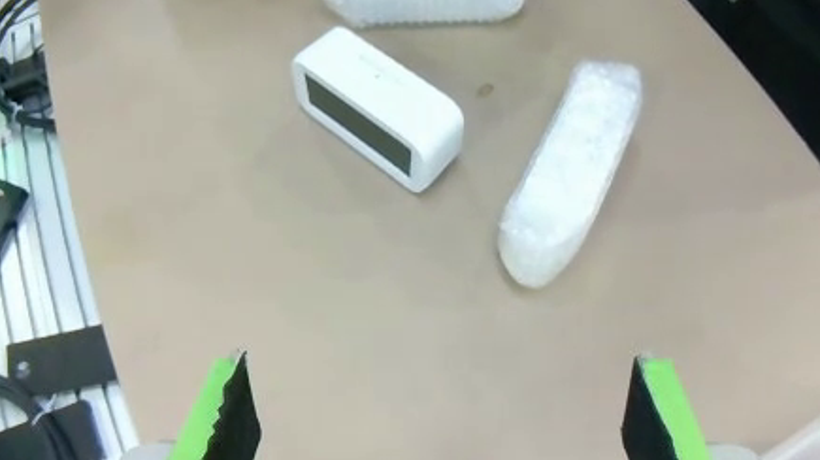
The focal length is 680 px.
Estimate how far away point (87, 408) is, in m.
0.57
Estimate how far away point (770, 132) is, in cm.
54.8
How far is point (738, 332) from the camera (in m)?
0.46
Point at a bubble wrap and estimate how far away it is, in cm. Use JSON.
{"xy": [551, 210], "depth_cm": 42.9}
